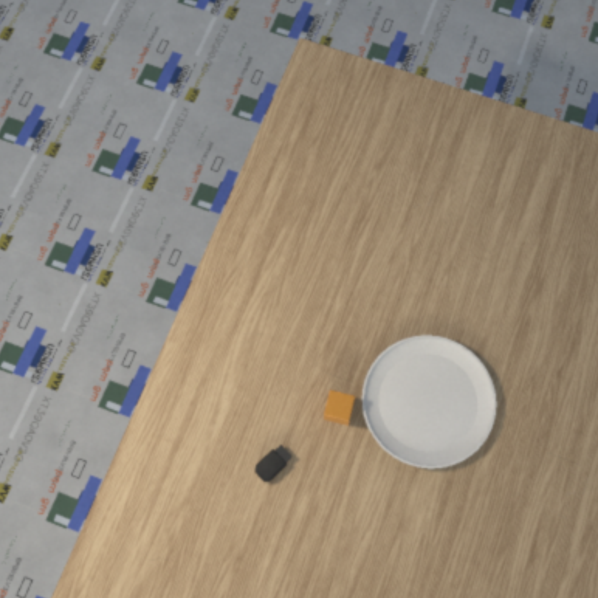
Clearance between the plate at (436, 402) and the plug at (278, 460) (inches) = 3.6
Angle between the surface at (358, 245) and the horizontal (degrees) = 0
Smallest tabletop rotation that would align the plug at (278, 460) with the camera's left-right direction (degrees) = 43
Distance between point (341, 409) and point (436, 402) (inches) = 4.5
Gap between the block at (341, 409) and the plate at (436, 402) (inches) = 0.3
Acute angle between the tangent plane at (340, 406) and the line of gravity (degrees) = 90
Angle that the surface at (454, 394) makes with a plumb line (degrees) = 90
